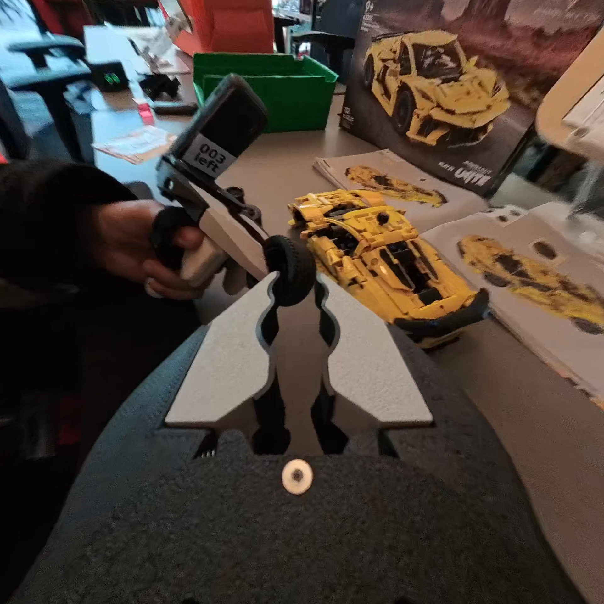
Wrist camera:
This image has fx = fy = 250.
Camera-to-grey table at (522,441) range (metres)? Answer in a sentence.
The distance from the camera to the grey table at (522,441) comes out to 0.212 m.
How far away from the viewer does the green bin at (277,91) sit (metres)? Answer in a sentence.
Looking through the camera, the green bin at (277,91) is about 0.523 m away.
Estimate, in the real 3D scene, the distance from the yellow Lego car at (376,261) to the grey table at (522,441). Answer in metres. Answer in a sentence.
The yellow Lego car at (376,261) and the grey table at (522,441) are 0.198 m apart.
